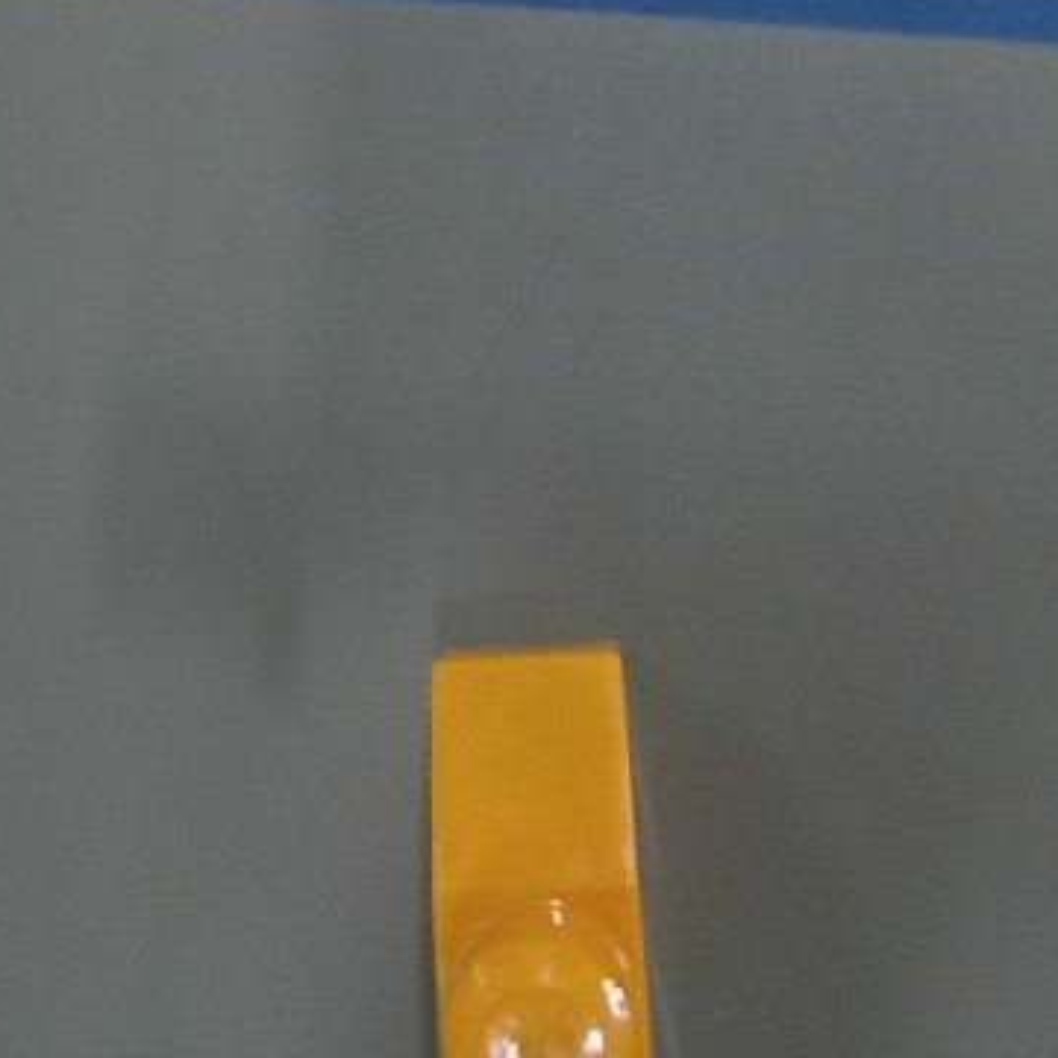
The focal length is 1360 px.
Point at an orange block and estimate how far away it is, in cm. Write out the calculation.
Pixel: (539, 797)
Opposite edges: (434, 860), (636, 851)
Size in the image = √((636 − 434)² + (860 − 851)²) = 202 px
Actual size ≈ 3.0 cm
Distance from the camera = focal length × actual size ÷ size in the image = 1360 × 3.0 ÷ 202 = 20.2 cm
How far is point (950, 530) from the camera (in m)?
0.24
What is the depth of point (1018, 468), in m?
0.24
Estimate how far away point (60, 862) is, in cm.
24.3
